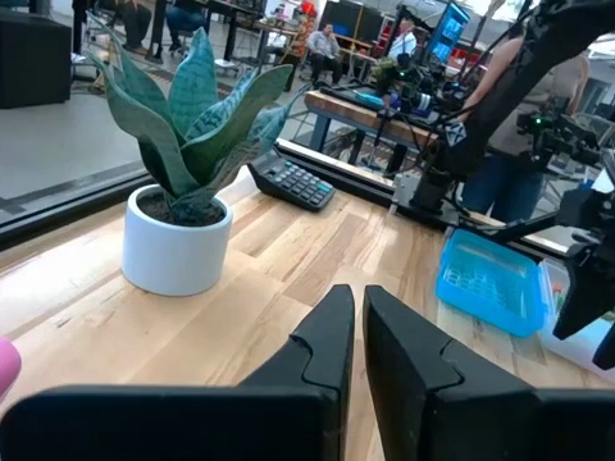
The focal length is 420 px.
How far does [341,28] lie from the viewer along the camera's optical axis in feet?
13.954

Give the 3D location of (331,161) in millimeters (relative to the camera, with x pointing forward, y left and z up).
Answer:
(881, -51, 145)

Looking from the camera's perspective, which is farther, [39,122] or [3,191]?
[39,122]

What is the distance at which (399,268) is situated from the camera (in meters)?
0.580

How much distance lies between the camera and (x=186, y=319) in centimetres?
37.8

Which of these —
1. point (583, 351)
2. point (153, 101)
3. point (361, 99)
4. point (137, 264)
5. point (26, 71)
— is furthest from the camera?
point (26, 71)

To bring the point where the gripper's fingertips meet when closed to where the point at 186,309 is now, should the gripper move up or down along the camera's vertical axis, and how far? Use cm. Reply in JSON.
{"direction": "down", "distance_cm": 5.3}

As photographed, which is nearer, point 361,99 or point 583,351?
point 583,351

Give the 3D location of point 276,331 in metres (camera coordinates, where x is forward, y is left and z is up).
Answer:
(0.397, 0.029, -0.096)

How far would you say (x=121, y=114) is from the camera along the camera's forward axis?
30.6cm

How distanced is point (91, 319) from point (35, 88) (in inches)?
126.60

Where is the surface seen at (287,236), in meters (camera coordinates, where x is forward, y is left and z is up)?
(0.573, 0.026, -0.008)

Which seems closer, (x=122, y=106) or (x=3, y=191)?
(x=122, y=106)

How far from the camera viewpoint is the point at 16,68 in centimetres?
271.3

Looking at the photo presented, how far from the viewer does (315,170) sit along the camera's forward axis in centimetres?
82.3

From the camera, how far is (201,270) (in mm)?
402

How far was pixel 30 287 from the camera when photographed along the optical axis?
14.21 inches

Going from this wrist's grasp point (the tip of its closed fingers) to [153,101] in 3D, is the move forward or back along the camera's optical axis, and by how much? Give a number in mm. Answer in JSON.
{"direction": "forward", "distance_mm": 212}

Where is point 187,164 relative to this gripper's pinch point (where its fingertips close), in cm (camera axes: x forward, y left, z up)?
(24.2, 11.4, 7.5)

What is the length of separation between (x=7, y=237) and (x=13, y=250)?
0.044 ft

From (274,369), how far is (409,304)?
1.522 feet

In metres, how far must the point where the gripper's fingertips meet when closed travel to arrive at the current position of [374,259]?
0.482

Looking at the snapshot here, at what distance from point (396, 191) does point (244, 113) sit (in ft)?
1.712

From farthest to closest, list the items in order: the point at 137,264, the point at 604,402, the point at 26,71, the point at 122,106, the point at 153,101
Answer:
the point at 26,71 → the point at 137,264 → the point at 153,101 → the point at 122,106 → the point at 604,402

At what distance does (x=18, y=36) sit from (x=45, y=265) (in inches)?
118.47

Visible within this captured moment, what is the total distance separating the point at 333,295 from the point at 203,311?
32.1 centimetres

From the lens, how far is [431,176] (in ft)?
2.454
